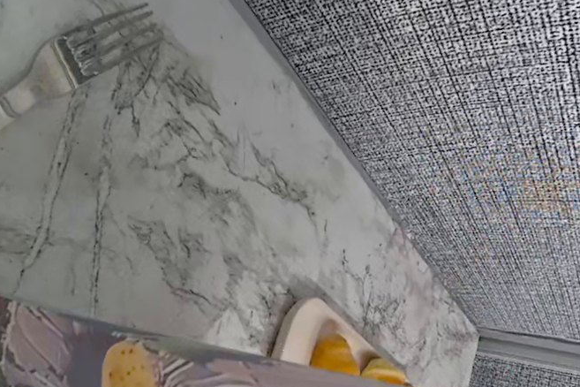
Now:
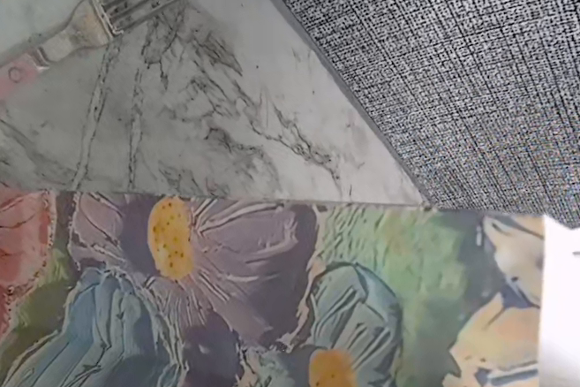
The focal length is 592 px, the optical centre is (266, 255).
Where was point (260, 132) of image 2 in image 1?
[237, 174]
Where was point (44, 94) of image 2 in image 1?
[0, 154]
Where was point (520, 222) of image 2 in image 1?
out of view
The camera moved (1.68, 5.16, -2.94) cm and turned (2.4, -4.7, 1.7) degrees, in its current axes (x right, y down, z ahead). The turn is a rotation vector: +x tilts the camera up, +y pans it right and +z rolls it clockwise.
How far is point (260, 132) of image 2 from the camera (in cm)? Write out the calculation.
Same point in image 1: (237, 174)
Lens distortion: small, but non-square pixels can throw off triangulation
Depth ≈ 45.0 cm
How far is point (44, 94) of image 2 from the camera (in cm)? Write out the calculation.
Same point in image 1: (0, 154)
Lens distortion: small, but non-square pixels can throw off triangulation
Depth ≈ 31.8 cm
